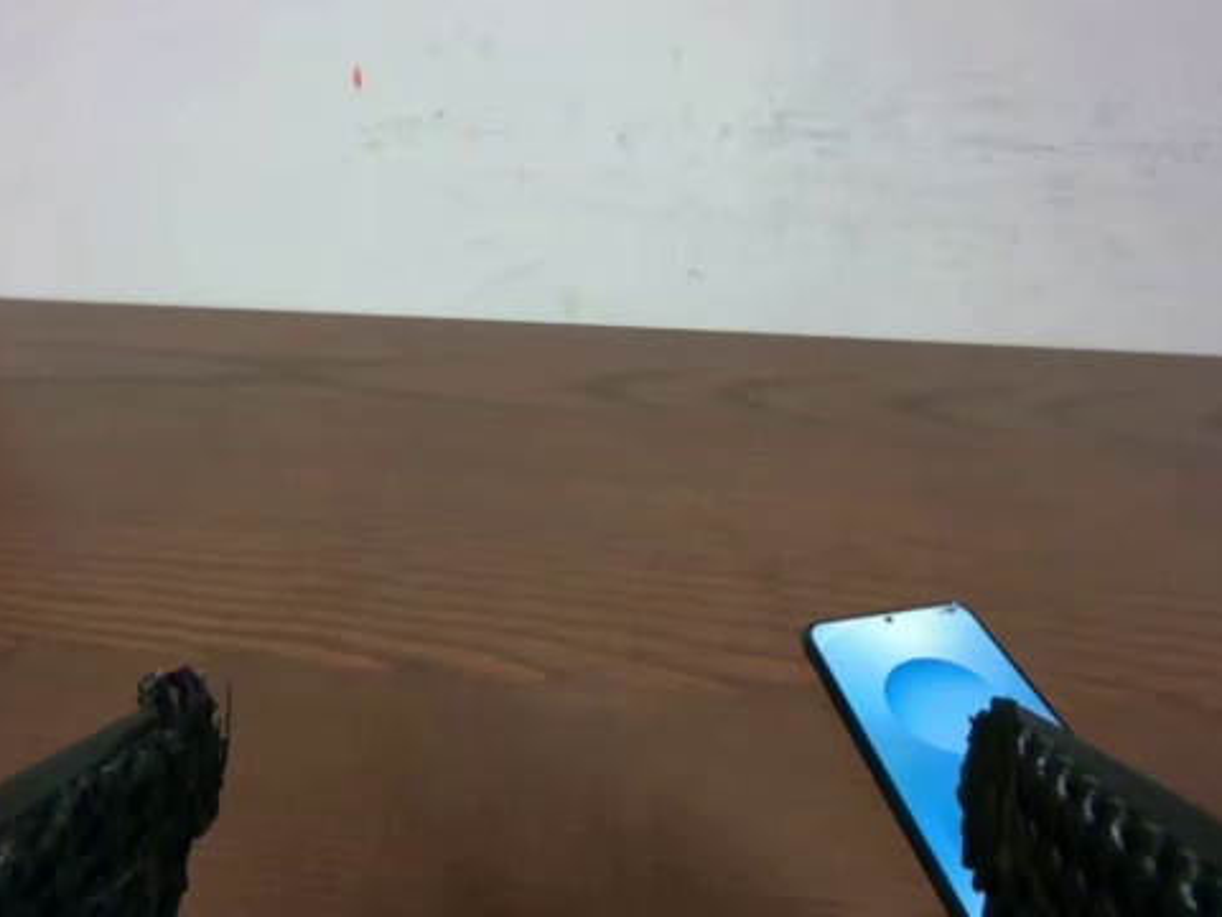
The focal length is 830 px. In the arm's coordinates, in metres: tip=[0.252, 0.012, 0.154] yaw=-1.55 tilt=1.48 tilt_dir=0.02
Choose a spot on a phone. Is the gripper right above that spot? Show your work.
Phone: pixel (917, 666)
Spot straight below the gripper: below the image
Gap right in the image ~ 0.133 m
Gap up in the image ~ 0.170 m
Image right, in the arm's axes = (cos(yaw), sin(yaw)) = (cos(-1.55), sin(-1.55)) = (0.021, -1.000)
Image up, in the arm's axes = (-sin(yaw), cos(yaw)) = (1.000, 0.021)
Move = gap right * image right + gap up * image up = 0.133 * (0.021, -1.000) + 0.170 * (1.000, 0.021) = (0.173, -0.129) m
Goal = tip + move = (0.252, 0.012) + (0.173, -0.129) = (0.425, -0.117) m
Distance to move = sqrt(0.173**2 + (-0.129)**2) = 0.216 m
Lined up (within 0.02 m)? 0.216 >= 0.02, so no
